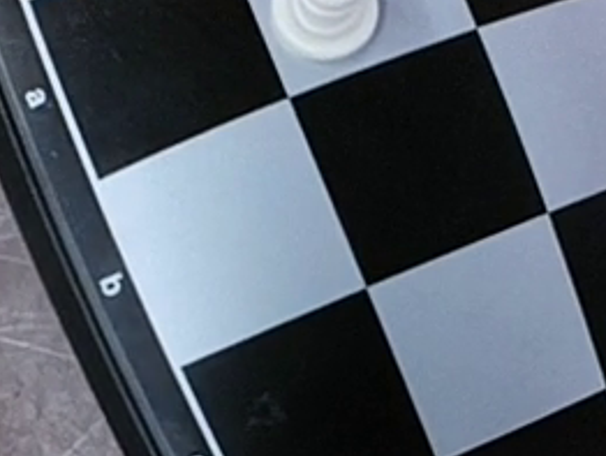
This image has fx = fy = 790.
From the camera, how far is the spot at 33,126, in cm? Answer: about 11.8 centimetres
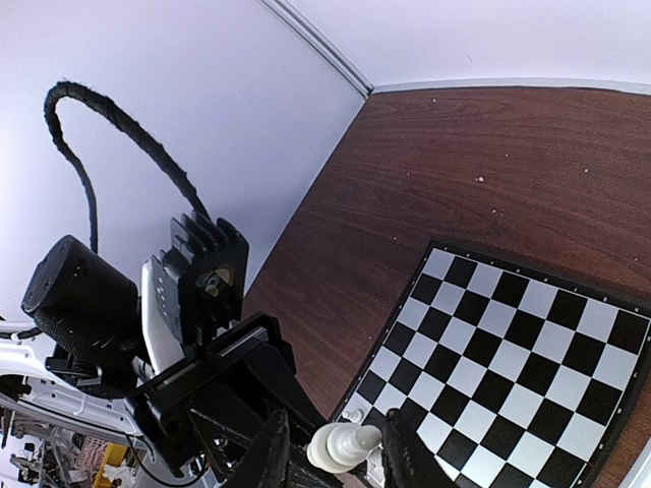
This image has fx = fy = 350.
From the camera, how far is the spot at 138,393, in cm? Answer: about 14.2 centimetres
